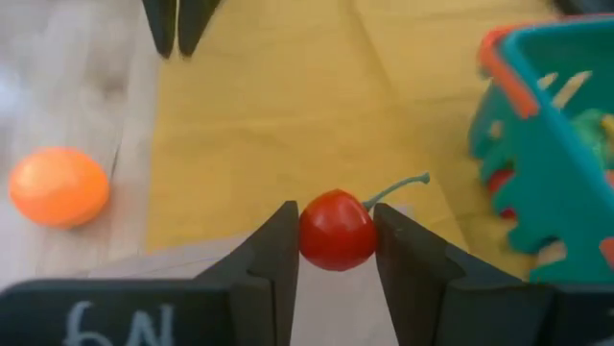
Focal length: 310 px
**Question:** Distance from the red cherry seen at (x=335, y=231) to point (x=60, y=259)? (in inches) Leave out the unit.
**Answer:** 8.5

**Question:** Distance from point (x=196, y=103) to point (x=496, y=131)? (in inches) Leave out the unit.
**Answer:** 9.6

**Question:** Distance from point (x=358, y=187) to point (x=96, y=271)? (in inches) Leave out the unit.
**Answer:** 7.6

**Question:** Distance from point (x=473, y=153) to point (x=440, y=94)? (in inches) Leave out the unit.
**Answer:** 2.8

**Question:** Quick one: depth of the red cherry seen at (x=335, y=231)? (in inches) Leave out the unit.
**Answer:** 3.9

